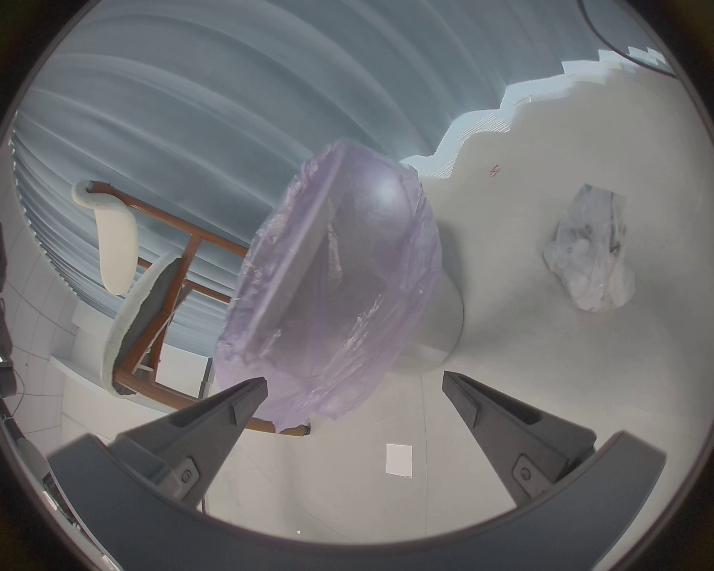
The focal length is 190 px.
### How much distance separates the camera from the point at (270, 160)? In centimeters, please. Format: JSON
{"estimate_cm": 45.6}

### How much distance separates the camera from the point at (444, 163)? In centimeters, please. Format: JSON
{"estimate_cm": 39.5}

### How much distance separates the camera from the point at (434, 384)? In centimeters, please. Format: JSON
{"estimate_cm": 22.6}

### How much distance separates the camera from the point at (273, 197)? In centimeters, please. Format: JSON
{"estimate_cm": 50.6}

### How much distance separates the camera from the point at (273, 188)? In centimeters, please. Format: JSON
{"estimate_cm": 49.4}

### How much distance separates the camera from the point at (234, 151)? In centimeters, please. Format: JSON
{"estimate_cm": 40.2}

